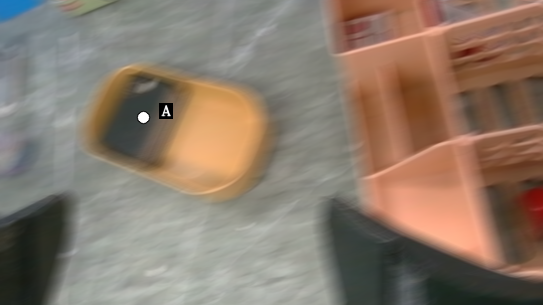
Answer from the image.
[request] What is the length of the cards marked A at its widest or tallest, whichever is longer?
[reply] 90 millimetres
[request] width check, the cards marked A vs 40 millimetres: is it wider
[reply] yes
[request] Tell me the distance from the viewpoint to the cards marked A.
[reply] 439 millimetres
